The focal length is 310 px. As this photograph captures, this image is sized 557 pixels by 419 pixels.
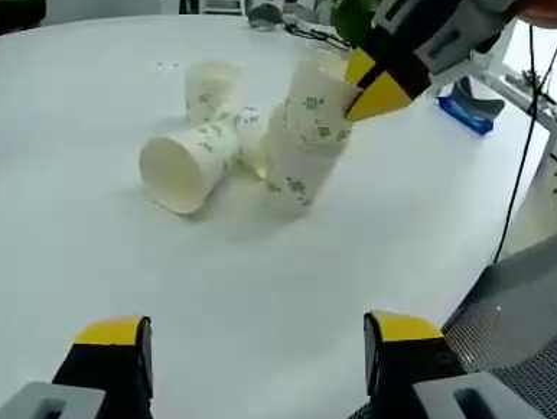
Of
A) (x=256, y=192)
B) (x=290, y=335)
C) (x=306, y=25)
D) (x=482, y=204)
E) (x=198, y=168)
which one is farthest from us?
(x=306, y=25)

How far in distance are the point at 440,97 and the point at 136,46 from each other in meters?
0.805

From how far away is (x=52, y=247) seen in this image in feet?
0.682

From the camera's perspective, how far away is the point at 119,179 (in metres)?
0.283

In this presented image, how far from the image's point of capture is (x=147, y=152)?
0.818 ft

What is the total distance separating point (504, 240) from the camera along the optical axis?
1.163 feet

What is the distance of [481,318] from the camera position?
0.248 m

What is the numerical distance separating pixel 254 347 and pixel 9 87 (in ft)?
1.935

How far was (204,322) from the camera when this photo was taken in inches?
8.14

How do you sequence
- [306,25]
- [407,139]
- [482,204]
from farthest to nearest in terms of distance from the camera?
1. [306,25]
2. [407,139]
3. [482,204]

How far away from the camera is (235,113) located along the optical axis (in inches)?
12.78

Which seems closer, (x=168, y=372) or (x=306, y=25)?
(x=168, y=372)

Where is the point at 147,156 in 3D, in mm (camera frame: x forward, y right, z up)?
(252, -117, 46)

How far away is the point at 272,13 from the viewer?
90.6 cm

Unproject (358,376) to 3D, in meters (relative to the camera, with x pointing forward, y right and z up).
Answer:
(0.199, 0.061, -0.126)

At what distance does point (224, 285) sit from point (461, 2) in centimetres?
26.5

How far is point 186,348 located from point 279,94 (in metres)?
0.449

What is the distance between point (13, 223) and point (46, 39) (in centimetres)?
69.8

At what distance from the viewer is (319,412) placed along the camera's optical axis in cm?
17.5

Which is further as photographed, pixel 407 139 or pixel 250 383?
pixel 407 139

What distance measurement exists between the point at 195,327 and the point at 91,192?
171 millimetres

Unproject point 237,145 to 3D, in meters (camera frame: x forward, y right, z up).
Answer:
(0.301, -0.041, 0.065)

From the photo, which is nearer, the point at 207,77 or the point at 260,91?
the point at 207,77
